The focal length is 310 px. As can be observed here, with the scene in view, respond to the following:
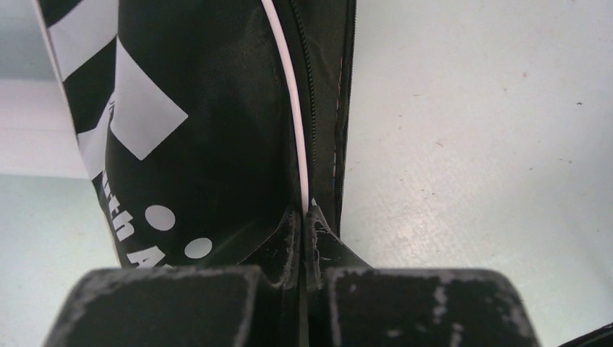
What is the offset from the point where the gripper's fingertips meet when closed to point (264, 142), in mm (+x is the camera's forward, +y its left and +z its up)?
(1, 20, 33)

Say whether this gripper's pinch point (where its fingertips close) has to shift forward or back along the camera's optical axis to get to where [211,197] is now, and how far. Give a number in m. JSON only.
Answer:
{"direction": "forward", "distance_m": 0.019}

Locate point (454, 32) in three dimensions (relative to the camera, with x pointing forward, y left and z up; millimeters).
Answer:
(216, -103, 99)

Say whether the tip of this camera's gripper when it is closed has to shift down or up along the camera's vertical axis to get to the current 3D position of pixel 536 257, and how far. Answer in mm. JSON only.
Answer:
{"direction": "down", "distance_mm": 50}

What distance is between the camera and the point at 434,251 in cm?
25.2

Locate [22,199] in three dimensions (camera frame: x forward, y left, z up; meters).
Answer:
(0.259, 0.240, -0.021)

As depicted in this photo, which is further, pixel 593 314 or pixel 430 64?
pixel 593 314

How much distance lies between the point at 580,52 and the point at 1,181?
0.456 meters

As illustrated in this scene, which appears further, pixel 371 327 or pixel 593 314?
pixel 593 314

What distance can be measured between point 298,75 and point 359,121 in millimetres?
111

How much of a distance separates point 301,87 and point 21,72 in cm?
23.5

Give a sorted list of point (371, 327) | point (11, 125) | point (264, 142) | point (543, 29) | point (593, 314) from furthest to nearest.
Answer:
point (593, 314)
point (11, 125)
point (543, 29)
point (264, 142)
point (371, 327)

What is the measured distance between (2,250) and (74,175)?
103 millimetres

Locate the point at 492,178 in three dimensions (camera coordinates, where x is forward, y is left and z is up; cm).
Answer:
(23.7, -14.2, -0.3)

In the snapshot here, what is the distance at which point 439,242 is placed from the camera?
9.84 inches

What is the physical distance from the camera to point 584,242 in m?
0.245

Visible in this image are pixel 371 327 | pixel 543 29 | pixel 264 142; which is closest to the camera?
pixel 371 327

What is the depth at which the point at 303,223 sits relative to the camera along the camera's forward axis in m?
0.120

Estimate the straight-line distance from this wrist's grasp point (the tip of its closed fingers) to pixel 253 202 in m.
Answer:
0.029

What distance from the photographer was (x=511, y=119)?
227 mm

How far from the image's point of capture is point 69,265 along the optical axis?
0.887ft

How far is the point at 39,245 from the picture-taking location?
0.877ft

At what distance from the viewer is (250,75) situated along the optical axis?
0.470 ft

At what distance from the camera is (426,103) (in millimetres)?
227

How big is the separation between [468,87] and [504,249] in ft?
0.436

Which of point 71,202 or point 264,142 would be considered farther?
point 71,202

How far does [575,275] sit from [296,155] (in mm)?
270
